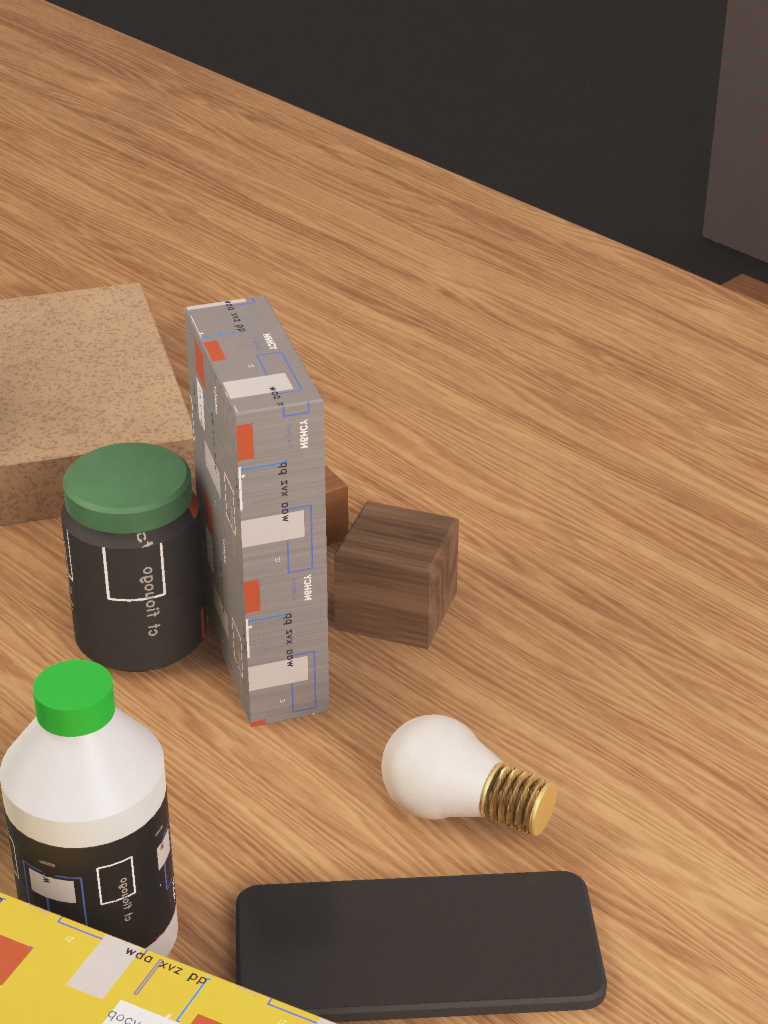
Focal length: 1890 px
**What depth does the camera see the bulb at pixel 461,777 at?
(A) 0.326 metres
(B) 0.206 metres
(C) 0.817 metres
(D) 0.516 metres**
C

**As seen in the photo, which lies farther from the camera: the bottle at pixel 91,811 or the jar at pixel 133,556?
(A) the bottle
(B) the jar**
B

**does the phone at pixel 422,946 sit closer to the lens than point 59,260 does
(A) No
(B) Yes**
B

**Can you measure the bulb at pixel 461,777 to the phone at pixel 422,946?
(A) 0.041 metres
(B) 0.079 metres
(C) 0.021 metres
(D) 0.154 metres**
B

